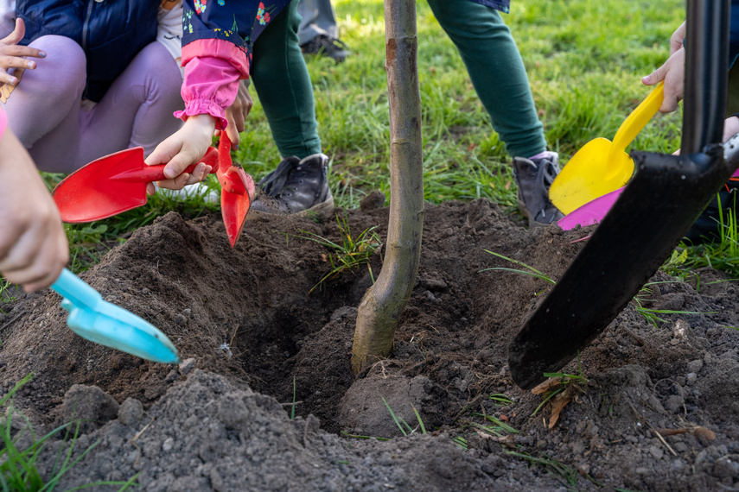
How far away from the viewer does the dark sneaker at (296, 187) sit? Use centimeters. 109.5 centimeters
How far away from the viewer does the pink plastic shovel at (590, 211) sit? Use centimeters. 91.4 centimeters
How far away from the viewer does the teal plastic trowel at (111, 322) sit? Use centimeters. 61.2 centimeters
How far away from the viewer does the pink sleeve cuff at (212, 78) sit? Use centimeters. 80.1 centimeters
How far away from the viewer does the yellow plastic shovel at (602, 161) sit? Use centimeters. 96.3 centimeters
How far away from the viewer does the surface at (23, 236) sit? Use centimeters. 53.0 centimeters
